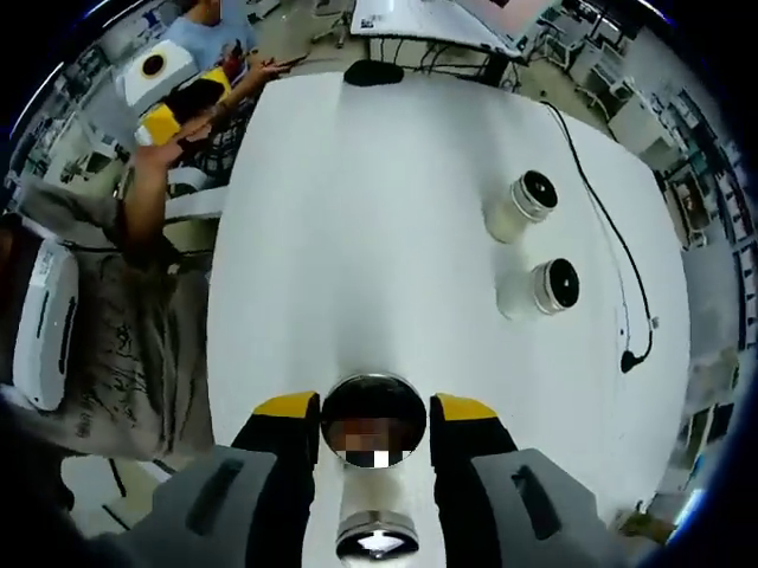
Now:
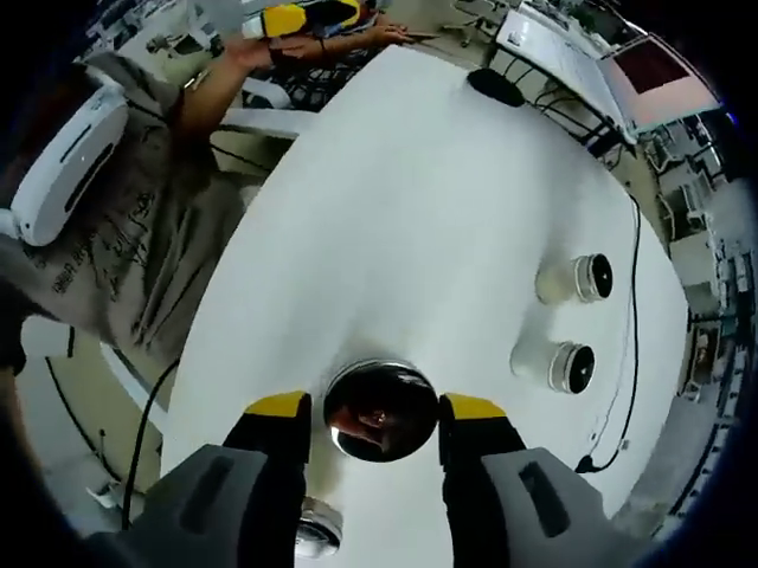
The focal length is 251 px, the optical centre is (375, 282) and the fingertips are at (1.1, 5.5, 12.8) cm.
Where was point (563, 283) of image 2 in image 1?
[513, 215]
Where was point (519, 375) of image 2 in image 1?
[511, 317]
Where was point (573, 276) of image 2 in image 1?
[515, 204]
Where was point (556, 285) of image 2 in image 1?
[508, 220]
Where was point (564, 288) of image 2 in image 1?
[516, 218]
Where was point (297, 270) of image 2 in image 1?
[275, 325]
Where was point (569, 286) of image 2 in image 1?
[517, 215]
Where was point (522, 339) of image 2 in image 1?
[500, 282]
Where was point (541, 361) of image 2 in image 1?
[524, 294]
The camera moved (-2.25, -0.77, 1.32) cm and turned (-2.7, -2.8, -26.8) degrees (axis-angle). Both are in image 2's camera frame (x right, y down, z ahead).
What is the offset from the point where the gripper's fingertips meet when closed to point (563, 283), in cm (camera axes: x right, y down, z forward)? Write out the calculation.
Match in image 1: (513, 215)
Lens distortion: too large to triangulate
Estimated depth ≈ 20.2 cm
Right of the camera ≈ 19.0 cm
Down from the camera ≈ 0.1 cm
From the fingertips = (right, down, depth) − fingertips = (19.0, 0.1, 20.2) − (1.1, 5.5, 12.8) = (17.9, -5.4, 7.4) cm
Between the fingers? no
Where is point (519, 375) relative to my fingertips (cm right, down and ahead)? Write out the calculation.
Match in image 1: (511, 317)
Lens distortion: too large to triangulate
Estimated depth ≈ 22.2 cm
Right of the camera ≈ 15.3 cm
Down from the camera ≈ 9.9 cm
From the fingertips = (right, down, depth) − fingertips = (15.3, 9.9, 22.2) − (1.1, 5.5, 12.8) = (14.2, 4.4, 9.4) cm
Between the fingers? no
